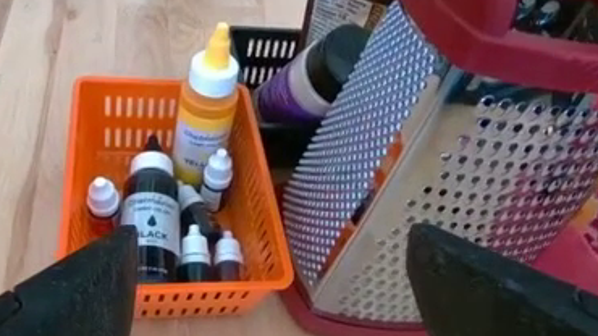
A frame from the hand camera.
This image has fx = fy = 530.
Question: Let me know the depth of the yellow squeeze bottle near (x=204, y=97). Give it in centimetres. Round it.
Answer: Its depth is about 29 cm.

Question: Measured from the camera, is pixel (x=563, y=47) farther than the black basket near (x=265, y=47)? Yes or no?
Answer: No

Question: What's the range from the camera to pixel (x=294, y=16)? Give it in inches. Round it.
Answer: I'd estimate 21 in.

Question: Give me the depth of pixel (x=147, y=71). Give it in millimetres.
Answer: I'd estimate 420 mm.

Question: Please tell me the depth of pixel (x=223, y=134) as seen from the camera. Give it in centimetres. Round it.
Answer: Roughly 31 cm.

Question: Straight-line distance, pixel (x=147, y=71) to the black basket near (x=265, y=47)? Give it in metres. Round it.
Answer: That's roughly 0.10 m.

